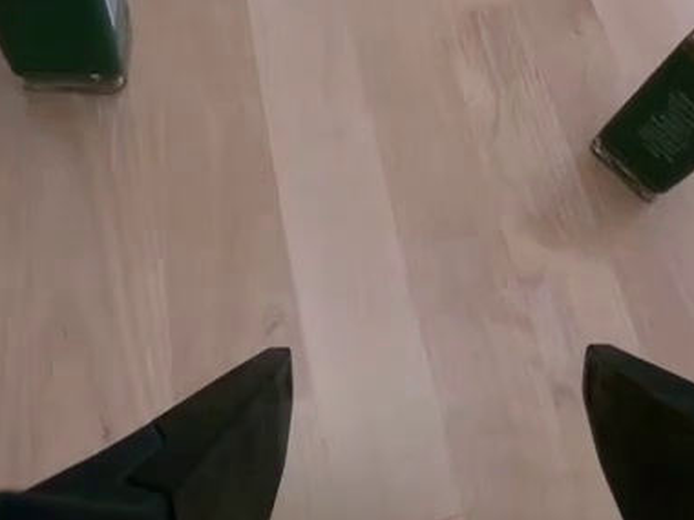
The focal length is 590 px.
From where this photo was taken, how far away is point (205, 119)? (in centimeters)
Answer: 25.5 centimeters
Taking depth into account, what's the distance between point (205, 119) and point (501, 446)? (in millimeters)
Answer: 179 millimeters
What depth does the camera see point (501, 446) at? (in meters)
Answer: 0.219 meters
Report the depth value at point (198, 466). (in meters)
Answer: 0.067 meters
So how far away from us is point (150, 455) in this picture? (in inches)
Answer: 2.6 inches
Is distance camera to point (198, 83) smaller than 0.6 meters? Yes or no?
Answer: Yes
